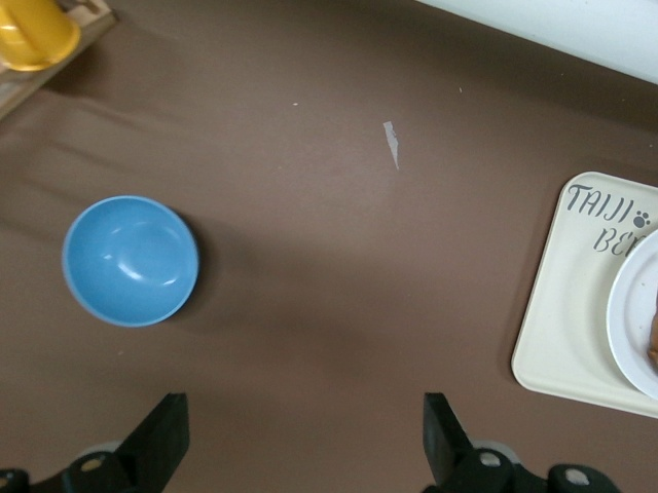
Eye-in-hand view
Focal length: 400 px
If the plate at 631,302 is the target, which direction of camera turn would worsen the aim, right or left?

Left

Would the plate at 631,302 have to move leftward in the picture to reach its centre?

Yes

